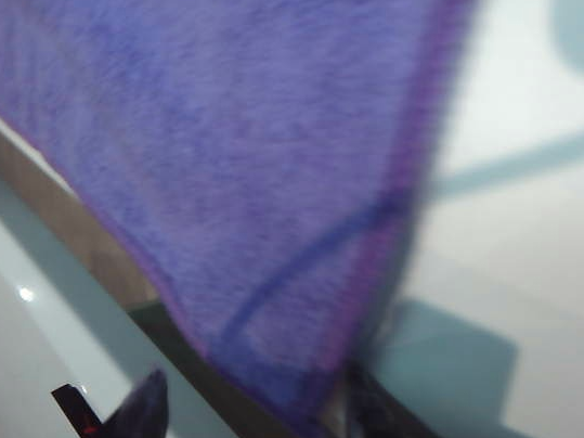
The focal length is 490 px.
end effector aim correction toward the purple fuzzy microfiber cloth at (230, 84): Left by 0.3 in / up by 1.7 in
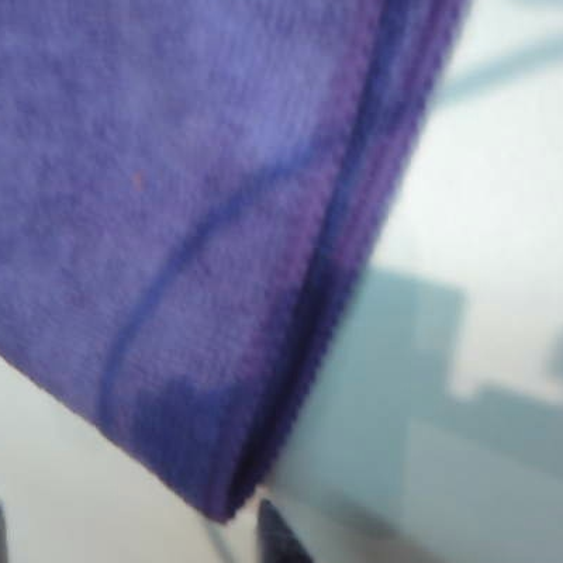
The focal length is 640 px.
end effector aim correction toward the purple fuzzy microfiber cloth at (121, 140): Left by 0.3 in / up by 1.3 in
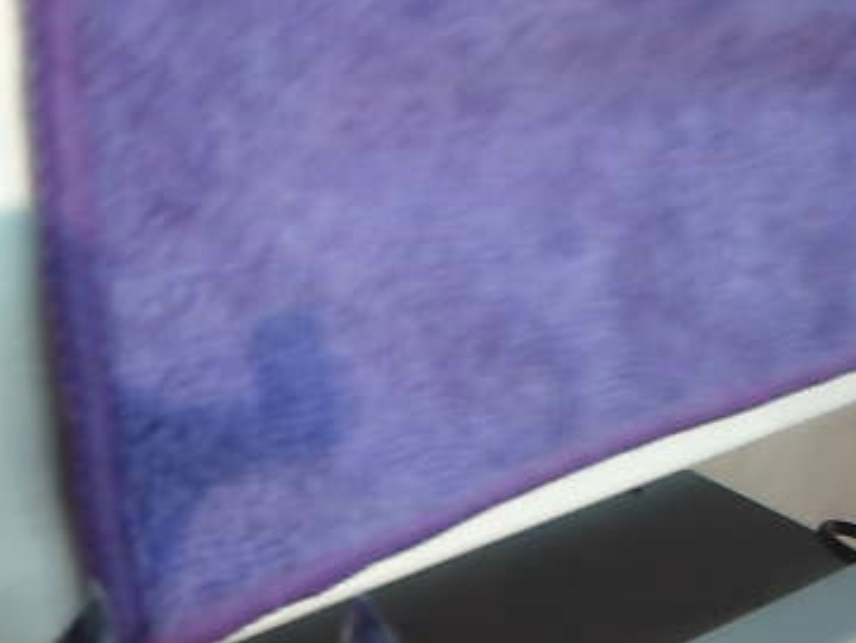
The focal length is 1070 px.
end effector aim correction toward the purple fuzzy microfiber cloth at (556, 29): Right by 1.5 in / up by 1.2 in
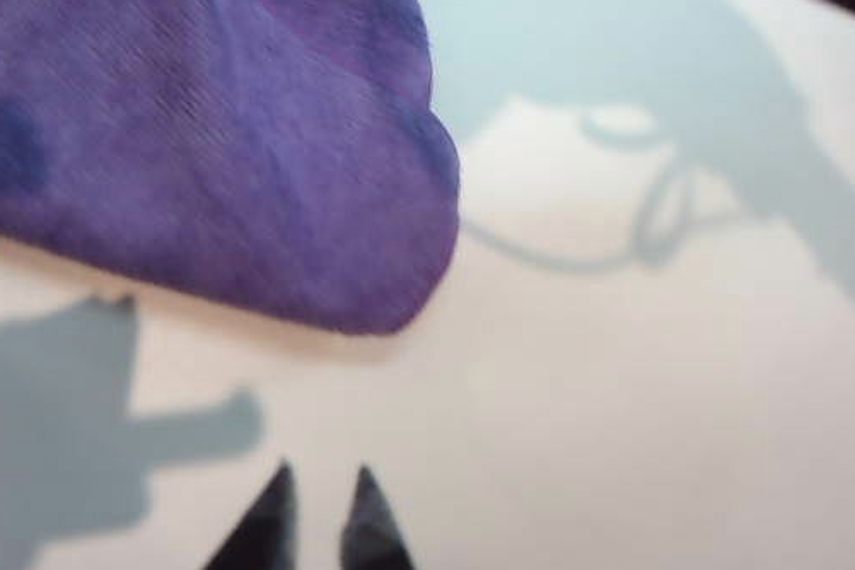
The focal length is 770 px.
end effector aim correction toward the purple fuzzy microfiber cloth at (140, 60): Left by 2.7 in / up by 0.0 in
